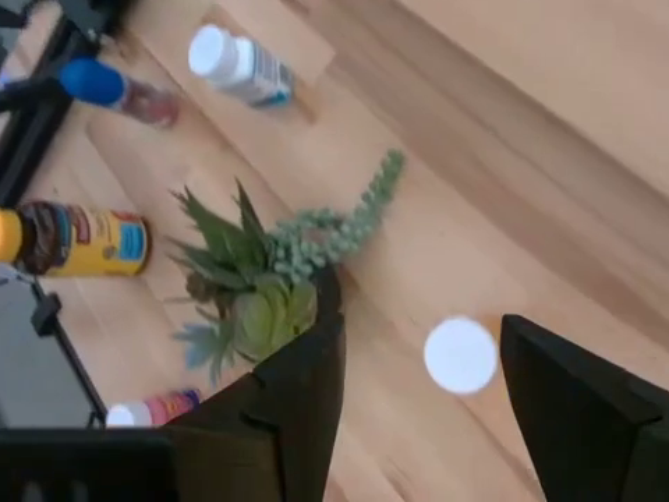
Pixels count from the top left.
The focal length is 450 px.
Prompt: Which direction in the picture, right or left, would the white-capped bottle @ column 229, row 60 travel if it were pushed directly toward the gripper?
Response: right

Prompt: What sign is the white-capped bottle @ column 229, row 60's horizontal offset from centre if rightward counts as positive, negative or positive?
Response: negative

Prompt: Would the white cap @ column 462, row 347 have to move rightward in the picture to reach its centre?
Response: no

Prompt: After swapping the yellow-labelled dark bottle @ column 56, row 239 with the white cap @ column 462, row 347, is the white cap @ column 462, row 347 on the left or right side of the yellow-labelled dark bottle @ column 56, row 239, as seen by the camera?
Response: left

Prompt: If the image were flipped top to bottom before planning, on which side, right or left, would the yellow-labelled dark bottle @ column 56, row 239 appear?
Response: left

